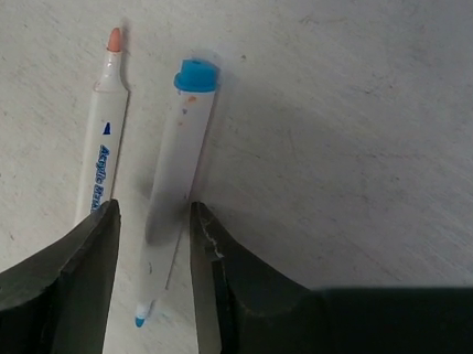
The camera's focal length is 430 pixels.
To fit around the white pen at (195, 82), the fingers should spread 1.3 centimetres.
